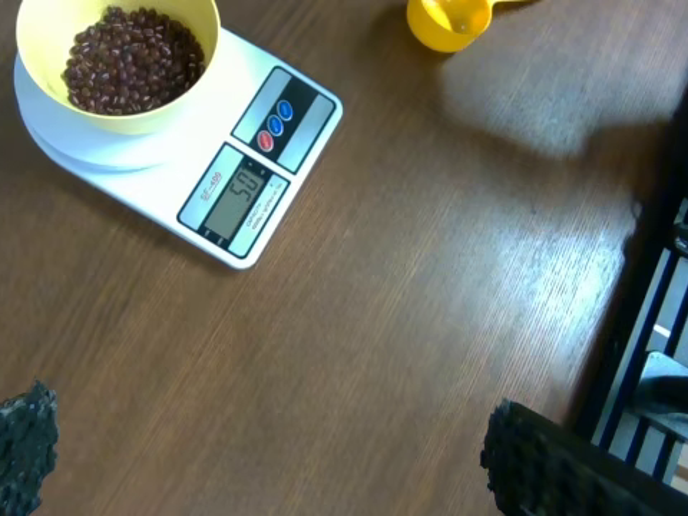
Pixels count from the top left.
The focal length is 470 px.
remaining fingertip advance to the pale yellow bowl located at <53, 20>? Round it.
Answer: ~26 centimetres
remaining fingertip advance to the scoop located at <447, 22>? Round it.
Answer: ~35 centimetres
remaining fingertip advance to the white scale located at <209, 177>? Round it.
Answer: ~25 centimetres
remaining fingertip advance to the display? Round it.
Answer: ~25 centimetres
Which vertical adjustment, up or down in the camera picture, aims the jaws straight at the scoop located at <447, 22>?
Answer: Up
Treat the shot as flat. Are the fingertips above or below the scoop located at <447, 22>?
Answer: Below
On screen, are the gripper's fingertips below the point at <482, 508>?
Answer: No
